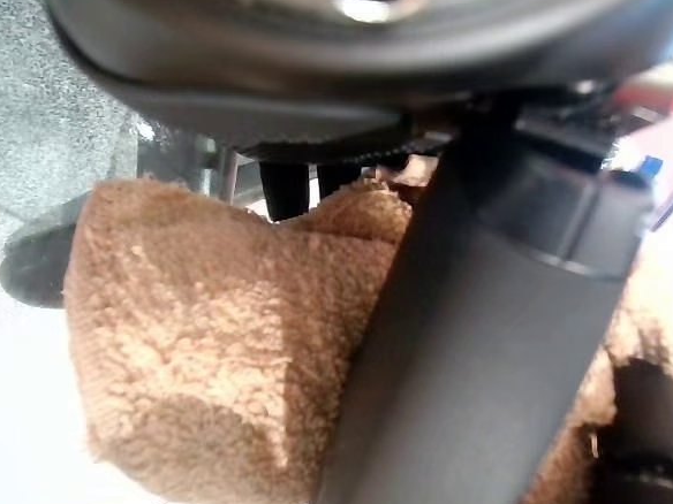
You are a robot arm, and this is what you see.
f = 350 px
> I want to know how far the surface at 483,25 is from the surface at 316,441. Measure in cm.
Approximately 8 cm.
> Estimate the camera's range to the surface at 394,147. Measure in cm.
Approximately 6 cm.
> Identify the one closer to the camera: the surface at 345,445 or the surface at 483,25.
The surface at 483,25.
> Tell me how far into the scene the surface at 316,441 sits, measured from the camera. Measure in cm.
Approximately 7 cm.
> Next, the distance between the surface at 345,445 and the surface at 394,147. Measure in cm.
Approximately 6 cm.
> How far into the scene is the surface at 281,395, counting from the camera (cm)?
Approximately 7 cm.
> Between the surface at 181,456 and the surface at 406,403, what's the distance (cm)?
Approximately 5 cm.
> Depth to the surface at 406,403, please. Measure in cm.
Approximately 6 cm.
